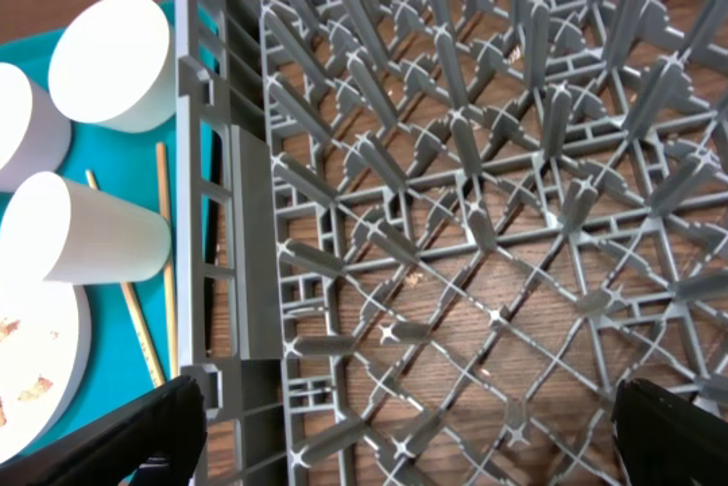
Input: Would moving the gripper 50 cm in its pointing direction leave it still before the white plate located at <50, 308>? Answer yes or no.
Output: No.
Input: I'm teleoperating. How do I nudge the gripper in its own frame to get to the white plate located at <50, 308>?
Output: Left: 30.4 cm / down: 13.2 cm / forward: 23.4 cm.
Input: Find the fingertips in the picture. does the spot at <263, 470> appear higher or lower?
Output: Lower.
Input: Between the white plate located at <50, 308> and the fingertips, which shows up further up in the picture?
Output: The white plate located at <50, 308>.
